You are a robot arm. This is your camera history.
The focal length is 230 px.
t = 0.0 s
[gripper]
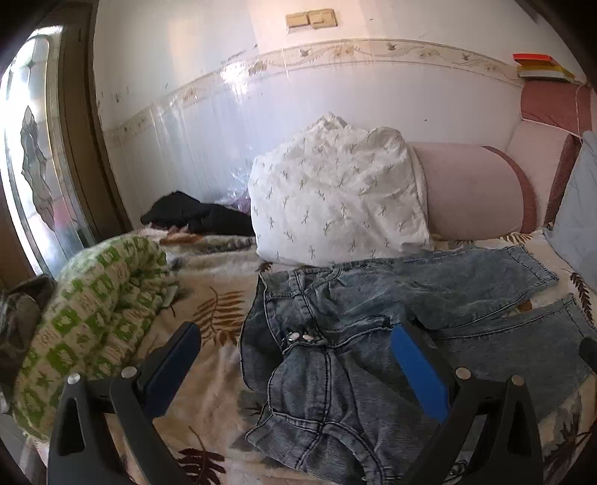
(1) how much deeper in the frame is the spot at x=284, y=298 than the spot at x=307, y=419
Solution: Approximately 7.3 in
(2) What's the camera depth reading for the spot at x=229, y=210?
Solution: Approximately 22.6 in
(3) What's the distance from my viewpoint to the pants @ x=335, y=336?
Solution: Approximately 10.5 in
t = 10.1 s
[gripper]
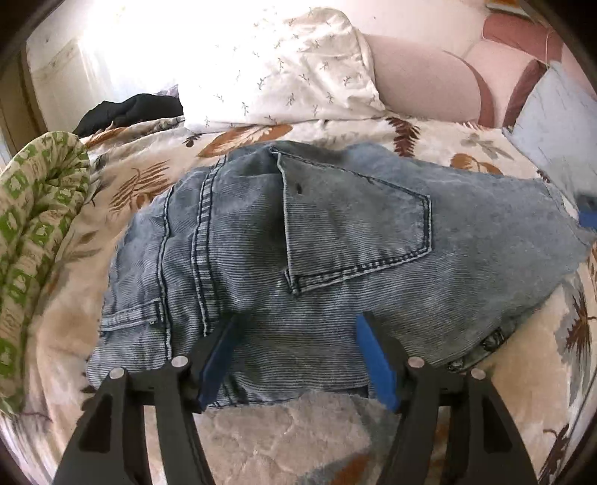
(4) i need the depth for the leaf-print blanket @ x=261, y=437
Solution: Approximately 3.7 in
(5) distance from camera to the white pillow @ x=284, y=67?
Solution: Approximately 11.1 in
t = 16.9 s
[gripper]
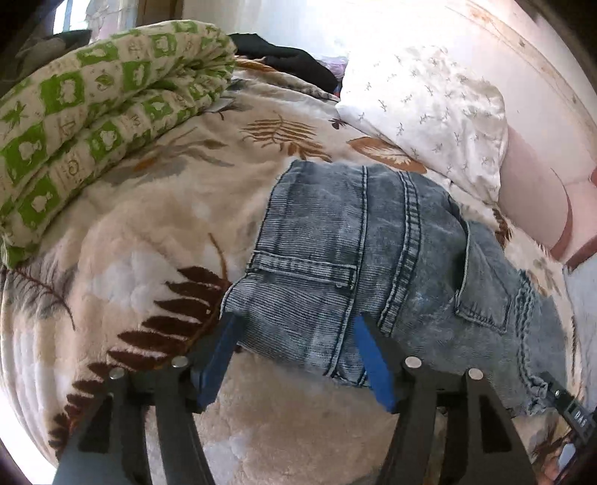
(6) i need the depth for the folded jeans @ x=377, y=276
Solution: Approximately 4.6 in
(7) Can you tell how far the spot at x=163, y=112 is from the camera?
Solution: Approximately 8.4 in
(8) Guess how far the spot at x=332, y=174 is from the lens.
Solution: Approximately 6.5 in
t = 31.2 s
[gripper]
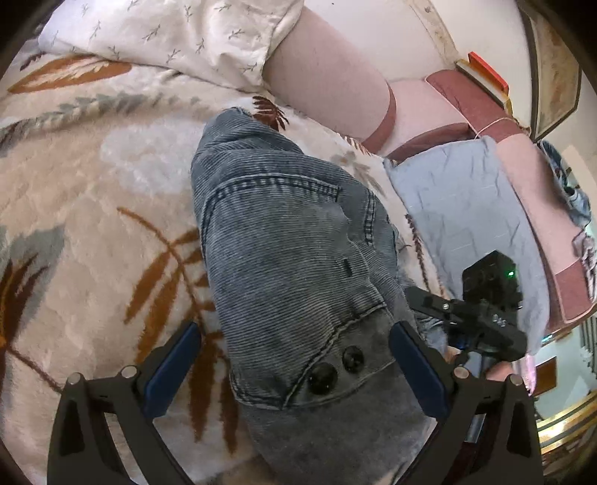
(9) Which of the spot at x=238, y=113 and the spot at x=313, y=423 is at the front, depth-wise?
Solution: The spot at x=313, y=423
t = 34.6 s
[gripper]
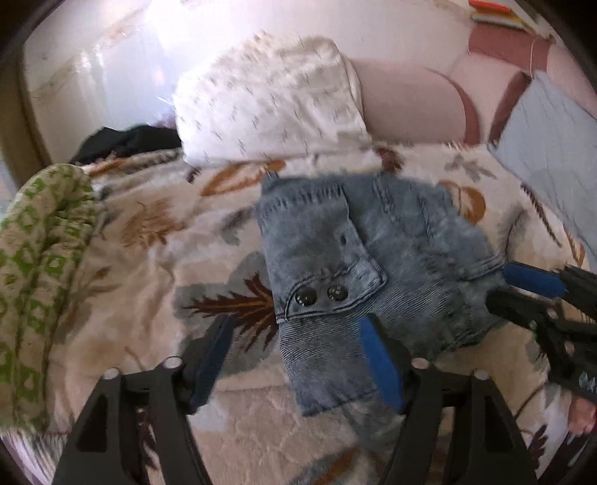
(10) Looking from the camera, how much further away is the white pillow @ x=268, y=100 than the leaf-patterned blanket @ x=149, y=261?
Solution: Approximately 3.8 in
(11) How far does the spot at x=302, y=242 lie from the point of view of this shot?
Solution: Approximately 7.0 in
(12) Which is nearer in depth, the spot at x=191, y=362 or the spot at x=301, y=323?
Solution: The spot at x=191, y=362
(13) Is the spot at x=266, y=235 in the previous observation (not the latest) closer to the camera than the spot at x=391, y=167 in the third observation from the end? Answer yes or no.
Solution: Yes
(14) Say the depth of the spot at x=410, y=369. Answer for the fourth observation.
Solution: Approximately 3.1 in
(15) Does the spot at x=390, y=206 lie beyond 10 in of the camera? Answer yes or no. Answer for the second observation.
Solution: No
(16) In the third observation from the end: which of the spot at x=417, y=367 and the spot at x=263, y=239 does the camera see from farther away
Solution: The spot at x=263, y=239
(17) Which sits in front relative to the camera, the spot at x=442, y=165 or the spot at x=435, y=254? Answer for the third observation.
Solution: The spot at x=435, y=254
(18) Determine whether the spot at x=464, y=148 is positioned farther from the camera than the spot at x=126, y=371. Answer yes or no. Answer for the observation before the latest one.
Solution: Yes
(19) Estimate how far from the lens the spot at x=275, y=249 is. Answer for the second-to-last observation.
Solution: Approximately 3.9 in
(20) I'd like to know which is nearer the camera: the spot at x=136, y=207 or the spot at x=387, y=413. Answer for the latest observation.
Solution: The spot at x=387, y=413
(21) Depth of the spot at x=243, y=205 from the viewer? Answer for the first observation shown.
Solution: Approximately 24.3 in
